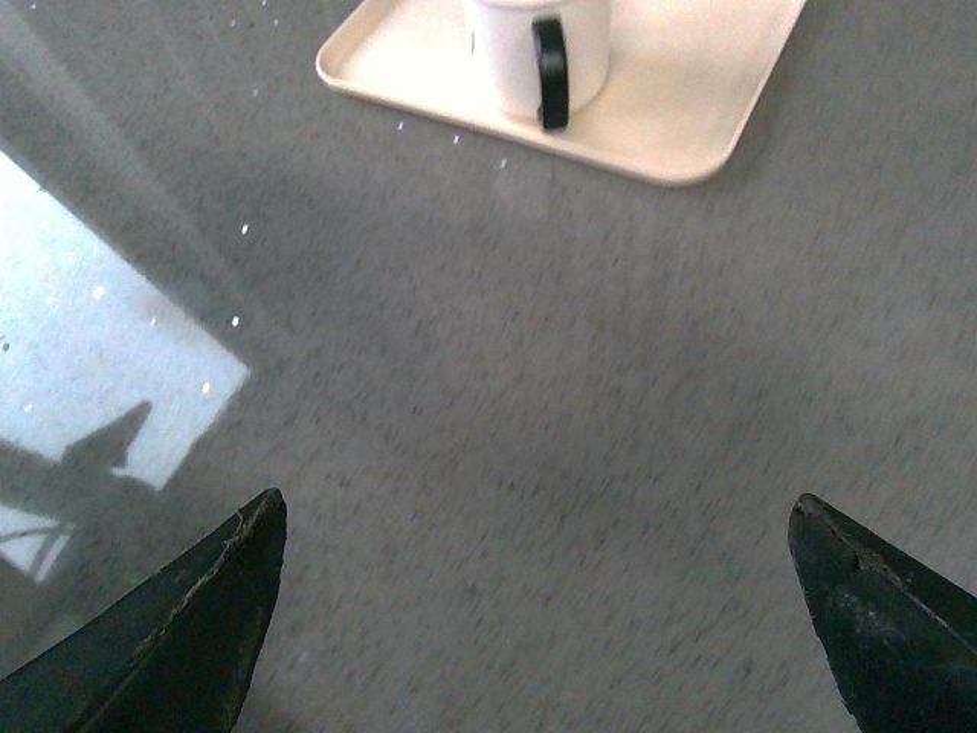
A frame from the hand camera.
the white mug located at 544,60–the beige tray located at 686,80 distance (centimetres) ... 13
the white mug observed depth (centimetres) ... 33
